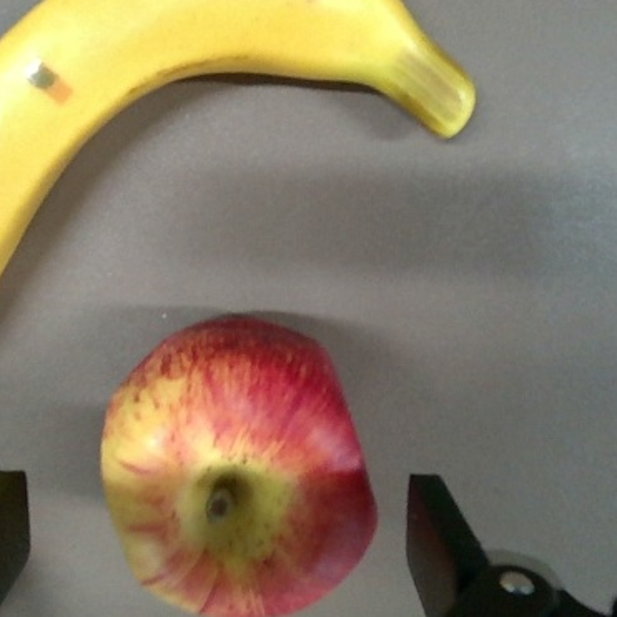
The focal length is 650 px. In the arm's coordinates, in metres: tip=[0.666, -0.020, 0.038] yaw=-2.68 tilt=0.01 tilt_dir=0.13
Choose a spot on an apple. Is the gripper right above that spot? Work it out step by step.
Apple: at (233, 468)
Spot straight below the gripper: (217, 510)
Gap right in the picture ≈ 0.006 m
Gap up in the picture ≈ 0.018 m
Picture right, in the arm's axes = (cos(yaw), sin(yaw)) = (cos(-2.68), sin(-2.68)) = (-0.895, -0.445)
Picture up, in the arm's axes = (-sin(yaw), cos(yaw)) = (0.445, -0.895)
Move = gap right * picture right + gap up * picture up = 0.006 * (-0.895, -0.445) + 0.018 * (0.445, -0.895) = (0.003, -0.019) m
New position = tip + move = (0.666, -0.020) + (0.003, -0.019) = (0.669, -0.039) m
Distance to move = sqrt(0.003^2 + (-0.019)^2) = 0.019 m
Lined up (within 0.02 m)? 0.019 < 0.02, so yes
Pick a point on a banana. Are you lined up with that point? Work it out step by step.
Banana: at (120, 103)
Spot straight below the gripper: (217, 510)
Gap right in the picture ≈ -0.023 m
Gap up in the picture ≈ 0.104 m
Picture right, in the arm's axes = (cos(yaw), sin(yaw)) = (cos(-2.68), sin(-2.68)) = (-0.895, -0.445)
Picture up, in the arm's axes = (-sin(yaw), cos(yaw)) = (0.445, -0.895)
Move = gap right * picture right + gap up * picture up = -0.023 * (-0.895, -0.445) + 0.104 * (0.445, -0.895) = (0.067, -0.083) m
New position = tip + move = (0.666, -0.020) + (0.067, -0.083) = (0.733, -0.103) m
Distance to move = sqrt(0.067^2 + (-0.083)^2) = 0.107 m
Lined up (within 0.02 m)? 0.107 >= 0.02, so no
